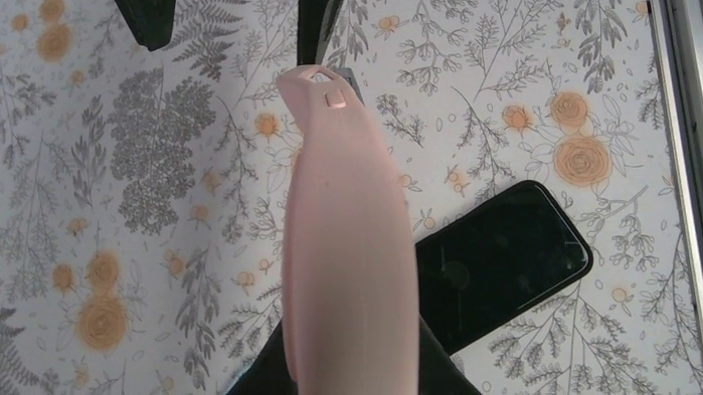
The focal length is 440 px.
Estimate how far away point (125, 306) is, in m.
0.36
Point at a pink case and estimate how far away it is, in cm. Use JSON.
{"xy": [349, 254], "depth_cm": 7.0}
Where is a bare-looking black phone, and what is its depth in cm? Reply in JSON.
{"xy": [506, 256], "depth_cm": 30.5}
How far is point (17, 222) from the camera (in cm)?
39.4
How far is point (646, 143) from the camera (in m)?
0.32
